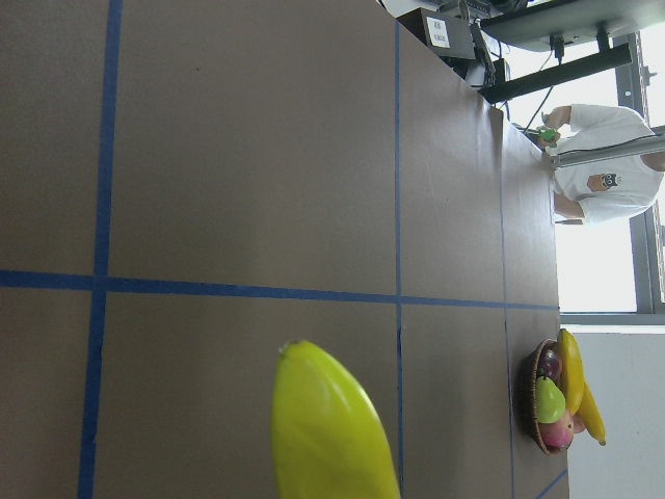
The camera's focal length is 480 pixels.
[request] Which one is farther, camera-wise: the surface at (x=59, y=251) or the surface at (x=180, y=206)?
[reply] The surface at (x=180, y=206)
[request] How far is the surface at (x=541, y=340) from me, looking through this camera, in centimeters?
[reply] Roughly 110.9 centimetres
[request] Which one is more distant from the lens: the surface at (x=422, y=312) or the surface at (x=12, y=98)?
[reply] The surface at (x=422, y=312)
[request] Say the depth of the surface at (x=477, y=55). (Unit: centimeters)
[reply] Roughly 107.7 centimetres
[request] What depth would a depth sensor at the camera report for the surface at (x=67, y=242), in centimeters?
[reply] Roughly 31.6 centimetres
